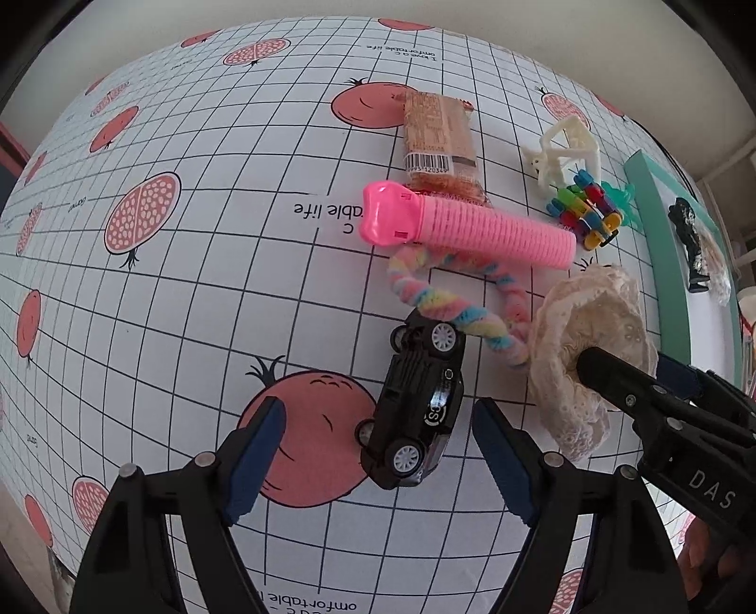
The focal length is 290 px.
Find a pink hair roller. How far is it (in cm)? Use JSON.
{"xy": [468, 224], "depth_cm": 11.4}
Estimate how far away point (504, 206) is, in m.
0.149
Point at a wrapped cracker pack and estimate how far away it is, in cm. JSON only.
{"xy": [437, 137], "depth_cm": 12.5}
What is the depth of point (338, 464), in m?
0.117
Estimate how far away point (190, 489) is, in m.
0.054
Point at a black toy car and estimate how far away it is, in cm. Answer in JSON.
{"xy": [418, 401], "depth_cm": 9.5}
